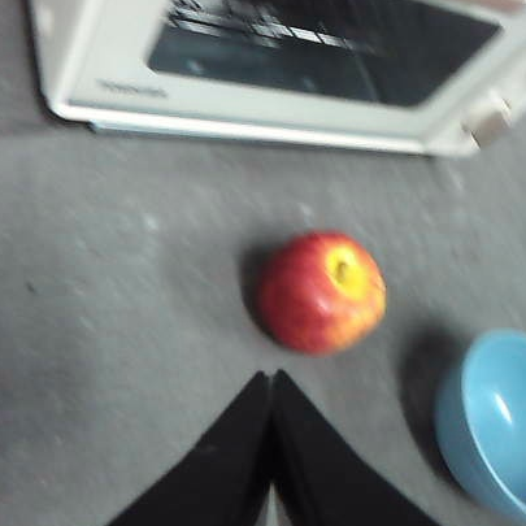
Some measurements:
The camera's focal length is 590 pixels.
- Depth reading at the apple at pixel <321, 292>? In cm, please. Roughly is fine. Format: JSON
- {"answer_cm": 34}
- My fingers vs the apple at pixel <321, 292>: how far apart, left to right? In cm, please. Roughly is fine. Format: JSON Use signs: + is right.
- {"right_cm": 3}
